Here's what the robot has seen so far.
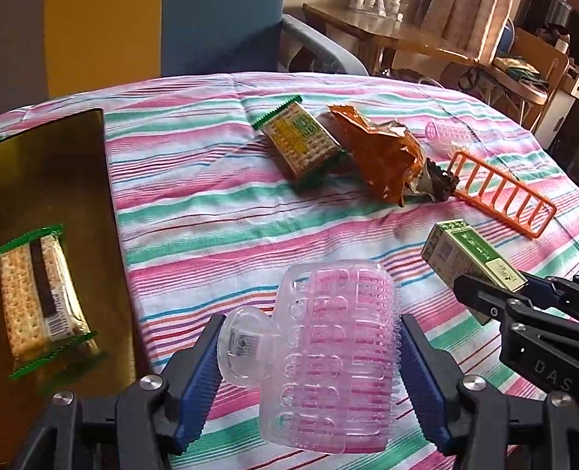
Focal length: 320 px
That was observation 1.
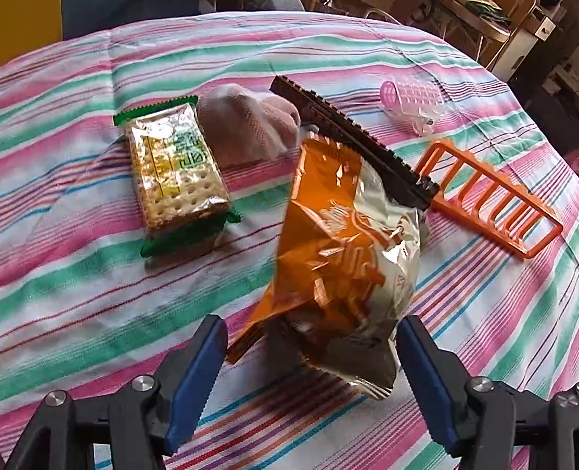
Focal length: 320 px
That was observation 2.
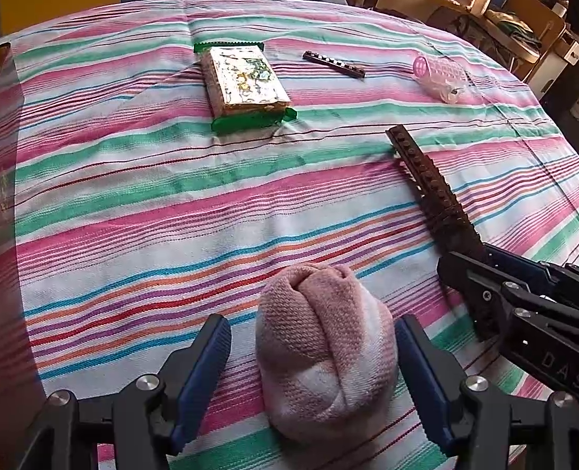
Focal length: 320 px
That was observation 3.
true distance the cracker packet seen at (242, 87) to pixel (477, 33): 1601 mm
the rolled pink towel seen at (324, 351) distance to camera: 96 mm
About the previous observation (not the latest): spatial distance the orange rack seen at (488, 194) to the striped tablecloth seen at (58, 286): 297 mm
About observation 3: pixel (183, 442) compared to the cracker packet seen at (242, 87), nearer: pixel (183, 442)
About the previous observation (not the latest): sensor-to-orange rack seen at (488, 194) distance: 217 mm
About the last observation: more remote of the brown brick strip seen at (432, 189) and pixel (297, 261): the brown brick strip seen at (432, 189)
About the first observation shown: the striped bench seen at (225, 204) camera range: 254 mm
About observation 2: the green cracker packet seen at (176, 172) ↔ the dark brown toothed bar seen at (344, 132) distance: 119 mm
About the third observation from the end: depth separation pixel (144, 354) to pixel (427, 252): 45 mm
